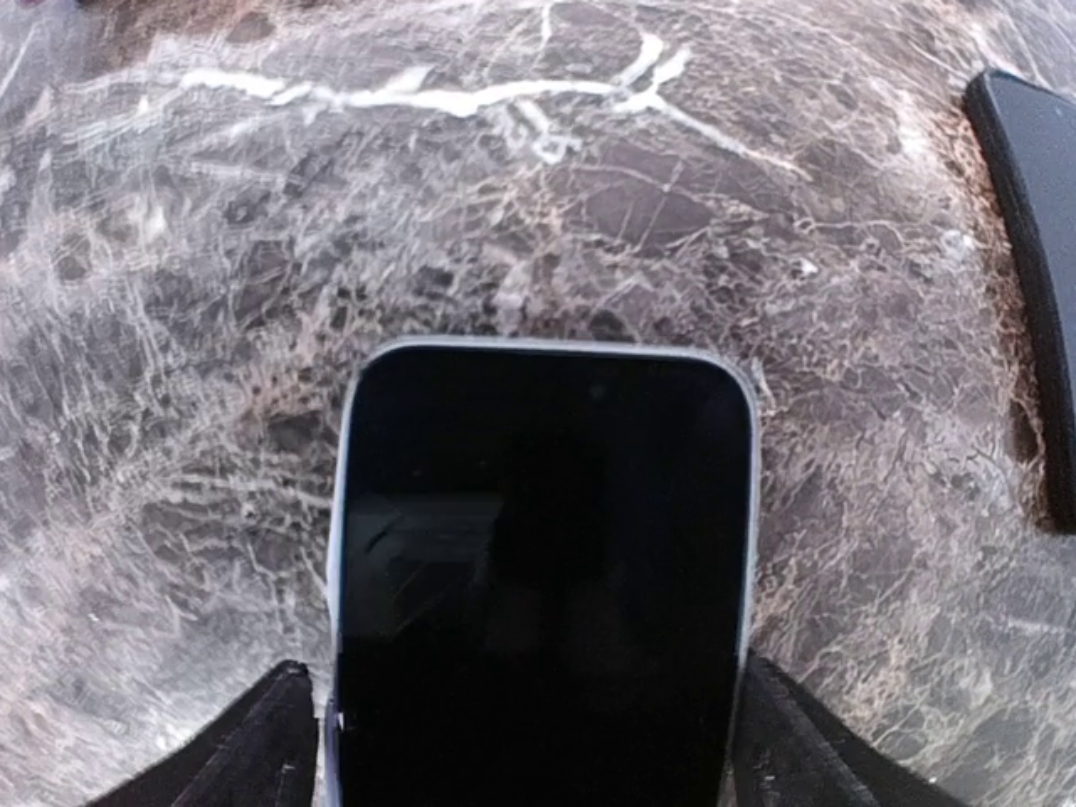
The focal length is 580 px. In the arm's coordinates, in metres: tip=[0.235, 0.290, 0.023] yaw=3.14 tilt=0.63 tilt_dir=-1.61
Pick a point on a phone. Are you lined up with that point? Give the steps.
Phone: pixel (543, 538)
Spot straight below the gripper: (524, 697)
Offset right in the image ≈ 0.003 m
Offset up in the image ≈ 0.029 m
Image right, in the arm's axes = (cos(yaw), sin(yaw)) = (cos(3.14), sin(3.14)) = (-1.000, 0.002)
Image up, in the arm's axes = (-sin(yaw), cos(yaw)) = (-0.002, -1.000)
Move = offset right × image right + offset up × image up = 0.003 × (-1.000, 0.002) + 0.029 × (-0.002, -1.000) = (-0.003, -0.029) m
Target = tip + move = (0.235, 0.290) + (-0.003, -0.029) = (0.232, 0.261) m
Distance to move = √((-0.003)² + (-0.029)²) = 0.029 m
Lined up (within 0.02 m)? 0.029 ≥ 0.02, so no
